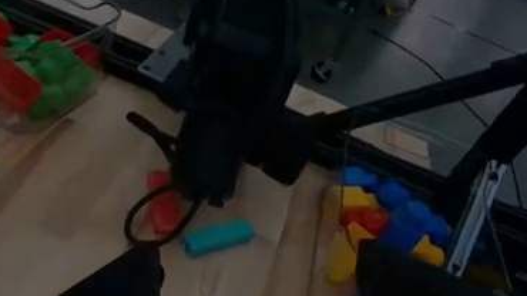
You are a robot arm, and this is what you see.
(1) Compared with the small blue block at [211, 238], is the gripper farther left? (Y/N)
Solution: N.
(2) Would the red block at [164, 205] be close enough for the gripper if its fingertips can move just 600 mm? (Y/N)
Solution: Y.
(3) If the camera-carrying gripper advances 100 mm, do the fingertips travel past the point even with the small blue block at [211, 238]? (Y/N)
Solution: N.
